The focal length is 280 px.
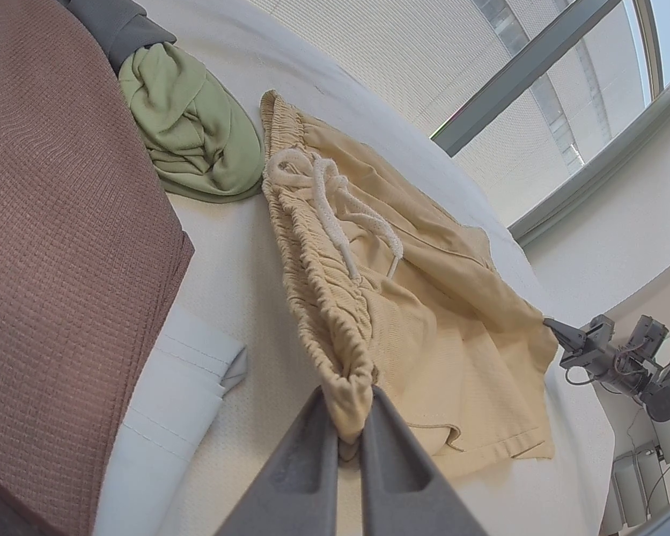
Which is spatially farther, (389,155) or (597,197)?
(597,197)

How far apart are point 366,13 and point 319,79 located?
695mm

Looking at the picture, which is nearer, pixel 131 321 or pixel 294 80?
pixel 131 321

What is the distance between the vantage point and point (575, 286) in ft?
4.87

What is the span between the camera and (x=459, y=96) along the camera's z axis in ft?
3.78

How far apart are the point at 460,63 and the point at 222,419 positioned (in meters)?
1.49

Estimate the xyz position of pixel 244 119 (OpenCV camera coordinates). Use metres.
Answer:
(-0.066, -0.105, 0.176)

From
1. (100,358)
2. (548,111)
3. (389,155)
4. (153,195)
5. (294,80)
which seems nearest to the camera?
(100,358)

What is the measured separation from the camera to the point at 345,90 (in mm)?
596

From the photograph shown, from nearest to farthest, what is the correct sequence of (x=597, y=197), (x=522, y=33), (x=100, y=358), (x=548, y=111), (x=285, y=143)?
(x=100, y=358), (x=285, y=143), (x=522, y=33), (x=548, y=111), (x=597, y=197)

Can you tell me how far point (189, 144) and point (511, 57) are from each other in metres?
1.59

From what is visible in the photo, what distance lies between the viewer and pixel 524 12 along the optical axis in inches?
30.81

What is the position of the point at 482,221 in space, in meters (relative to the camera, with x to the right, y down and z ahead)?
(0.459, -0.140, 0.786)

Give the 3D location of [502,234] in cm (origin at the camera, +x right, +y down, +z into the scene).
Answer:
(62.4, -11.8, 92.6)

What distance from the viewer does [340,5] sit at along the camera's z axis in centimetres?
77.8

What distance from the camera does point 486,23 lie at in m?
0.84

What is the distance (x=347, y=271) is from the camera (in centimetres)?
11.5

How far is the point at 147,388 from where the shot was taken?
82 millimetres

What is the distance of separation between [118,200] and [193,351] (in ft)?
0.23

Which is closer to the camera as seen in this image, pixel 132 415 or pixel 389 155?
pixel 132 415

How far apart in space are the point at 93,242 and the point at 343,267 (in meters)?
0.10

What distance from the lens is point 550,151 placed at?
4.358 feet

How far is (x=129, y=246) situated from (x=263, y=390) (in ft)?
0.28
